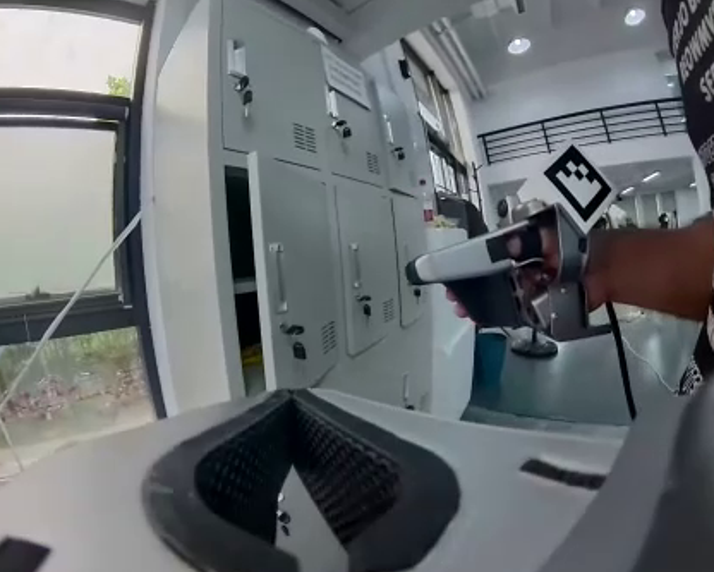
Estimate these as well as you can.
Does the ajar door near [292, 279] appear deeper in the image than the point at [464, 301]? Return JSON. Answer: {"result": true}
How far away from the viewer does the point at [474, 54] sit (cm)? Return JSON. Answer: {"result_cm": 468.7}
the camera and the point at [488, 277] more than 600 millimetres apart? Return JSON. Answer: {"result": false}
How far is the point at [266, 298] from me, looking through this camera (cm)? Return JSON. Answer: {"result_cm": 36.9}
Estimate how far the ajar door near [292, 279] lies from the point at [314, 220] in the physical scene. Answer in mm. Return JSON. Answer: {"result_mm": 153}
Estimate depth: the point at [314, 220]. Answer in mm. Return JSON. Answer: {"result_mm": 524}
